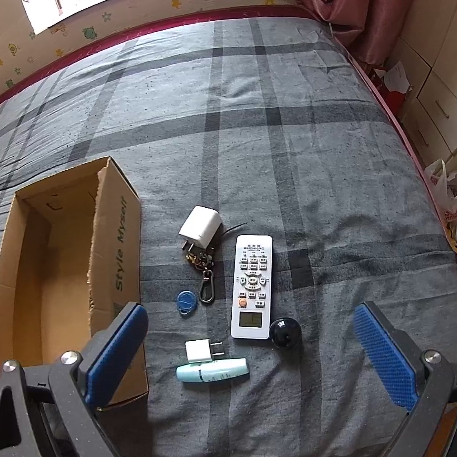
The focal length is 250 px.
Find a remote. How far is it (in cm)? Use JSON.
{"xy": [253, 254], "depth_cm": 32.2}
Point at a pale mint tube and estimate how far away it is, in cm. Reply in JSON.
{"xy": [224, 369], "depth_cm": 26.0}
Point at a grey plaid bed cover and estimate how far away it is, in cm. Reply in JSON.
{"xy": [251, 120], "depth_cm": 44.3}
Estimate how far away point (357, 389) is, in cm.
24.7
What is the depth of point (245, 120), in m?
0.444
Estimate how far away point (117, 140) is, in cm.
44.4
